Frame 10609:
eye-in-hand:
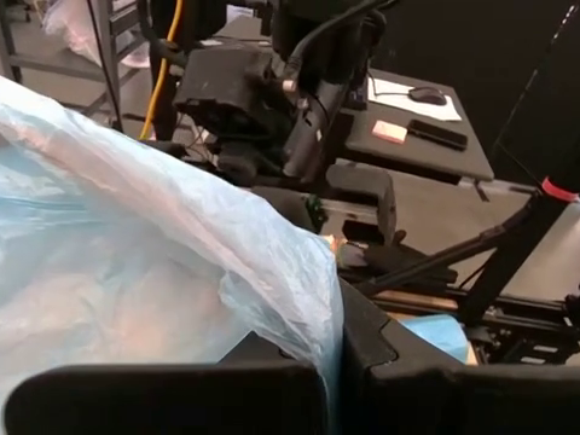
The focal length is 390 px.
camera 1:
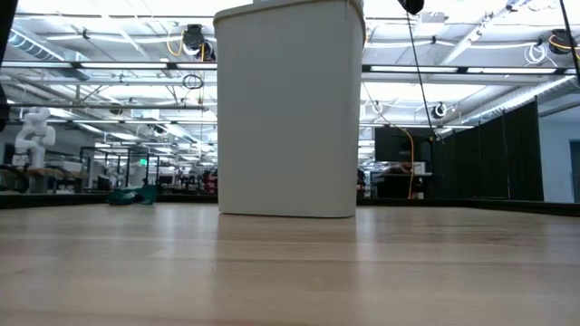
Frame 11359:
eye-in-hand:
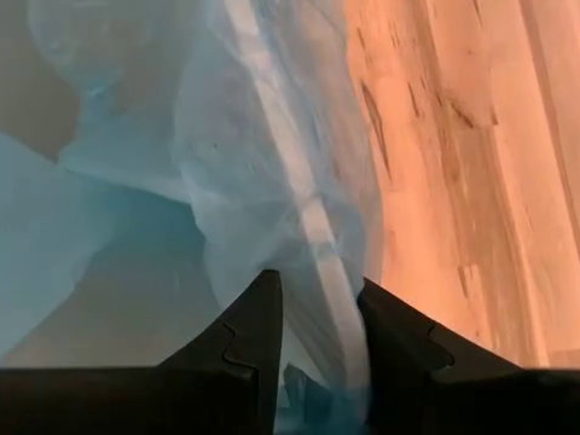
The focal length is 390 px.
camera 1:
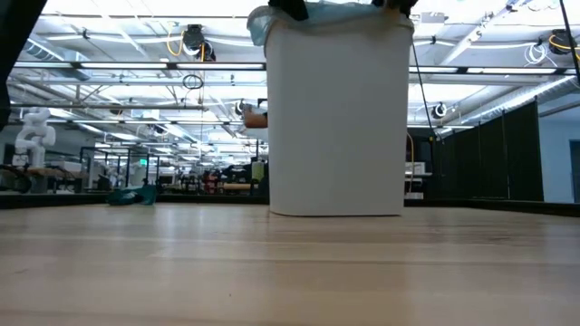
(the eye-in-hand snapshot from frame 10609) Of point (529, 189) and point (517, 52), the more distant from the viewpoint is point (529, 189).
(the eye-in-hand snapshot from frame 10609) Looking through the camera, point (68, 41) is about 2.16 m away.
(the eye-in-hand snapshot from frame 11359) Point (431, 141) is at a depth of 0.37 m.
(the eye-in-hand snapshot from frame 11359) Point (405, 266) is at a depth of 0.35 m.
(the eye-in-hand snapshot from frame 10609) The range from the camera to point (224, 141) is 0.24 m.
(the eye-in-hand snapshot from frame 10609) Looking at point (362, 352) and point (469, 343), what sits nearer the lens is point (362, 352).
